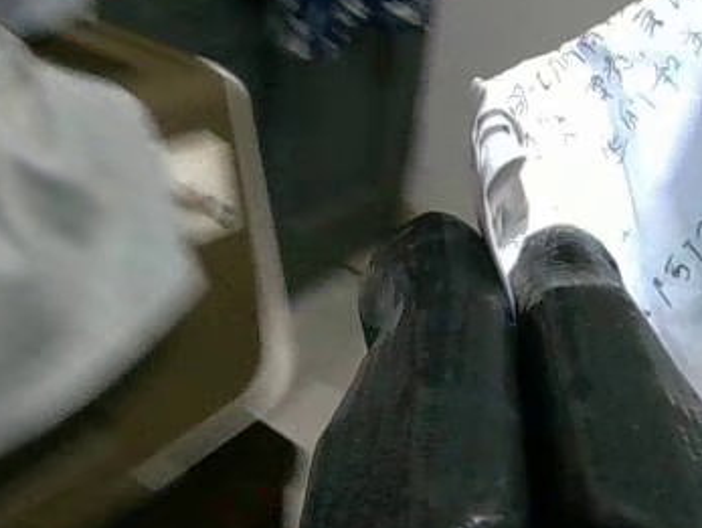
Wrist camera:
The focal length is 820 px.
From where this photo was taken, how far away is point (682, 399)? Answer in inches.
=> 2.5 inches
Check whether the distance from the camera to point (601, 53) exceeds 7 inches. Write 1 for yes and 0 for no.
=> 0
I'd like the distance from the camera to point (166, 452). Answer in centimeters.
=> 44.6 centimeters
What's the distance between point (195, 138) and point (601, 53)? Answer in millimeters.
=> 347 millimeters
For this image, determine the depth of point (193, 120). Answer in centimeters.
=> 44.0 centimeters
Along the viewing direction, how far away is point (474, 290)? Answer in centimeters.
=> 7.6 centimeters
